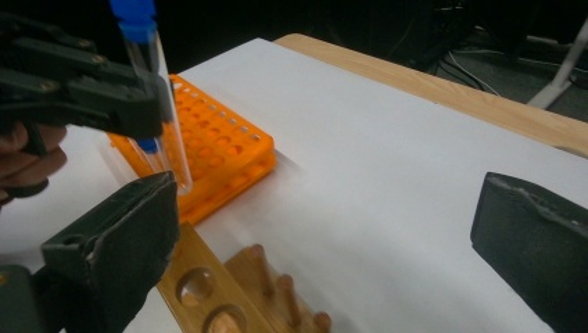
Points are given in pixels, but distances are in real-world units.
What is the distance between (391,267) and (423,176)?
0.11 m

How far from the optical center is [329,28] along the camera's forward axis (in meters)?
1.61

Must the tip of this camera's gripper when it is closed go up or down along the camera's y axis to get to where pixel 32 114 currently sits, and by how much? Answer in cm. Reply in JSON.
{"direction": "up", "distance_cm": 2.9}

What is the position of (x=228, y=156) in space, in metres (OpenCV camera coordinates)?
(-0.065, -0.010, 0.299)

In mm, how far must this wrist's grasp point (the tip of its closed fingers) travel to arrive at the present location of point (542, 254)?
67

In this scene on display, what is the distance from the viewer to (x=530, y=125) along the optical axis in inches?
14.87

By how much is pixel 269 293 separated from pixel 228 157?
134 millimetres

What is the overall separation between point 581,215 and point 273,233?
0.795 ft

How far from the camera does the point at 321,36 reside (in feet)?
5.26

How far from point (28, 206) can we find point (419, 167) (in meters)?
0.45

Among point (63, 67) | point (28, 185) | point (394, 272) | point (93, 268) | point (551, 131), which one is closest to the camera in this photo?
point (93, 268)

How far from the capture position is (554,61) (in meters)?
1.58

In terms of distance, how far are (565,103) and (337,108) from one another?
1.48 m

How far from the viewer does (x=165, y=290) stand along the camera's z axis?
0.16m

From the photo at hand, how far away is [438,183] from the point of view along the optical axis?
0.998 ft

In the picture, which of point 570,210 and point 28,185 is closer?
point 570,210

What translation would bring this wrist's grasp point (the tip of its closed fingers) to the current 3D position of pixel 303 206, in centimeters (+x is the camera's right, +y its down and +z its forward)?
(0.1, 3.4, 19.2)

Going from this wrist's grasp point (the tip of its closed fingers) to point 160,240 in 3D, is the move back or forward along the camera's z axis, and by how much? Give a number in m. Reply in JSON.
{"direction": "back", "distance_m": 0.037}

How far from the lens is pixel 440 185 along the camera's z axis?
0.30 metres

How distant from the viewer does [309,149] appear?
1.196 ft

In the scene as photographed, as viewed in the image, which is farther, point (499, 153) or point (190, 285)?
point (499, 153)

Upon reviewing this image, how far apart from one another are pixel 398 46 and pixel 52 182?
5.047 feet

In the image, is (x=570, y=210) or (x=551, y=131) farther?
(x=551, y=131)

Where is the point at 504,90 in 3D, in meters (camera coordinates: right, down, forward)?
(1.029, -0.368, 1.461)

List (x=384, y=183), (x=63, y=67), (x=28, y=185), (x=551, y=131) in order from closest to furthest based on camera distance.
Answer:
1. (x=63, y=67)
2. (x=28, y=185)
3. (x=384, y=183)
4. (x=551, y=131)

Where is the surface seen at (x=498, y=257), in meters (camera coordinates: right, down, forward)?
(0.052, 0.023, 0.077)

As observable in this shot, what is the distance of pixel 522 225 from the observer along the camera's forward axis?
0.226 feet
